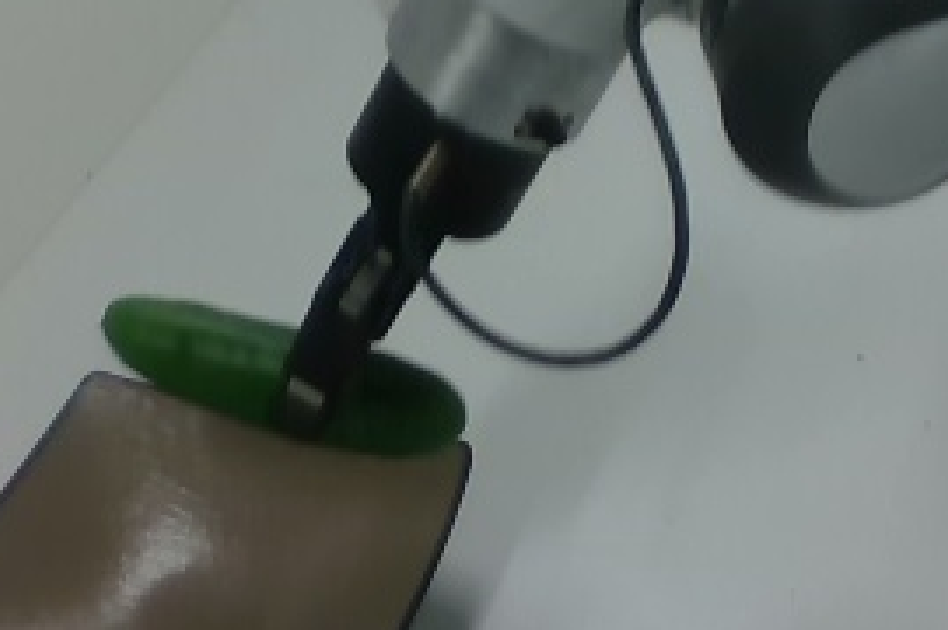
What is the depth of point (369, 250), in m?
0.853
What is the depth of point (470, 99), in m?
0.801
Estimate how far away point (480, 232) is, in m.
0.850
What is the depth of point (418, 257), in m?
0.873
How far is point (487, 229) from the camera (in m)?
0.851
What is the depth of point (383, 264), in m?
0.852
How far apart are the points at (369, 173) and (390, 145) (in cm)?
1.7
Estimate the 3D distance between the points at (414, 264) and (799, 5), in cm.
21.7
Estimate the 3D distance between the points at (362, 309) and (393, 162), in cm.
5.9
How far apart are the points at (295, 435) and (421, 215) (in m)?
0.129
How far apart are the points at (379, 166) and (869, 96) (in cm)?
20.8
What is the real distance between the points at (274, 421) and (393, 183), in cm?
13.4
